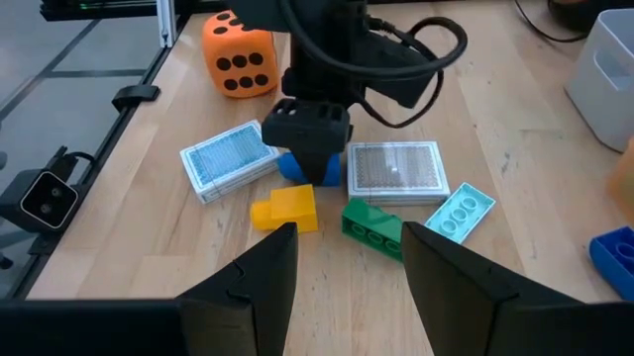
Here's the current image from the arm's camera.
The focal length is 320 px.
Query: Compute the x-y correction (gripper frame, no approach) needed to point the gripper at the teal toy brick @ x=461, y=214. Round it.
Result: right by 12 cm and down by 7 cm
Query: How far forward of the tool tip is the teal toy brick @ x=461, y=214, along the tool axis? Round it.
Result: 16 cm
